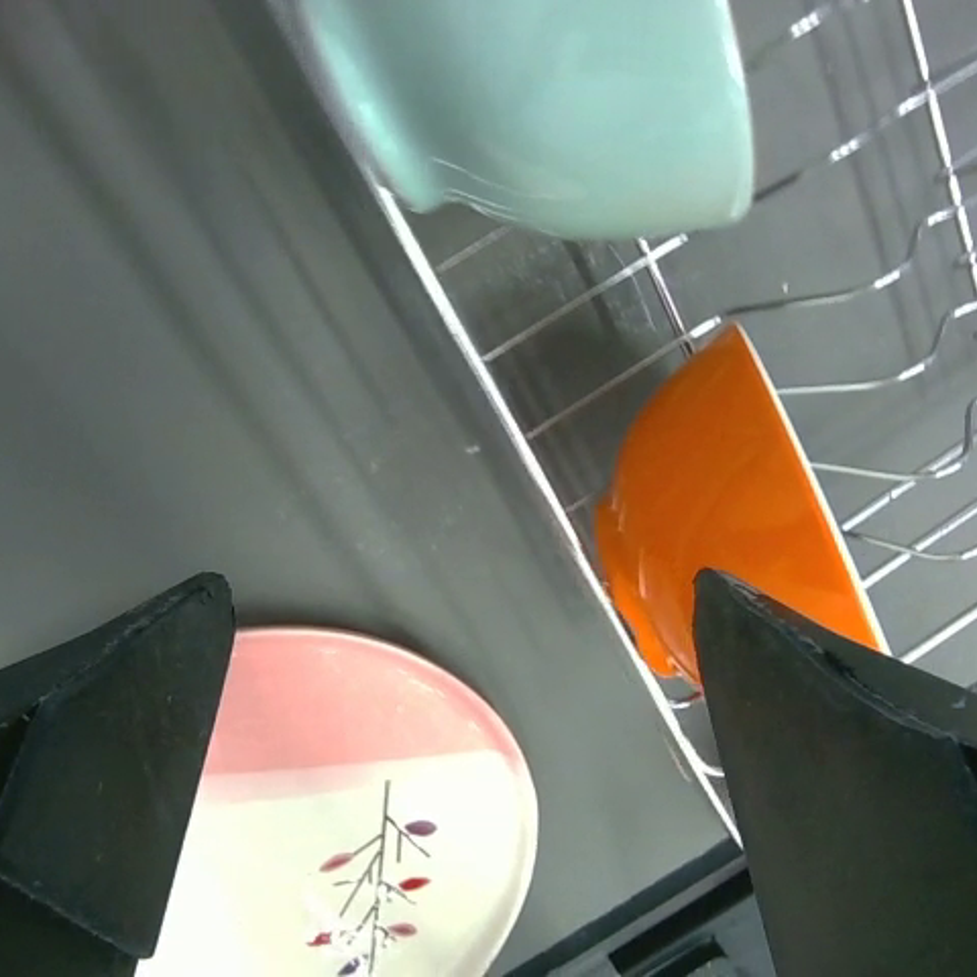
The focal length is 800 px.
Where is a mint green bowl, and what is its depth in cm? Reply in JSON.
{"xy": [562, 117], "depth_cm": 13.0}
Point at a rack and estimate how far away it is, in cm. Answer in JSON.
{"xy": [906, 269], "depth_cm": 29.7}
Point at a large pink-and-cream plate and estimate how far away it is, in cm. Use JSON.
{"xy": [365, 829], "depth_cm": 29.7}
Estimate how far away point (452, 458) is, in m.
0.271
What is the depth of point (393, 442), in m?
0.263
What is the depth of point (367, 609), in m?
0.278
